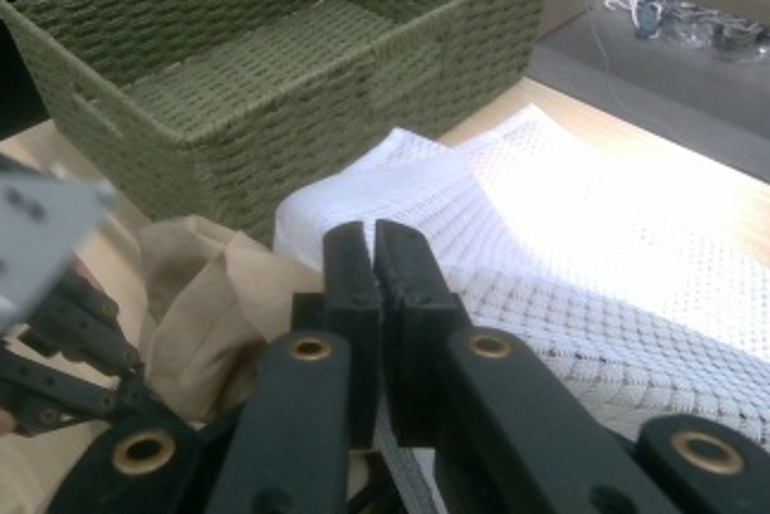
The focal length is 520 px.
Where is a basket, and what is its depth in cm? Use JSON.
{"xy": [229, 60], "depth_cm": 52.2}
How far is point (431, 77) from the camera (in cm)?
38.7
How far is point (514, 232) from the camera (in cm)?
35.8
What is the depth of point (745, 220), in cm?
37.4
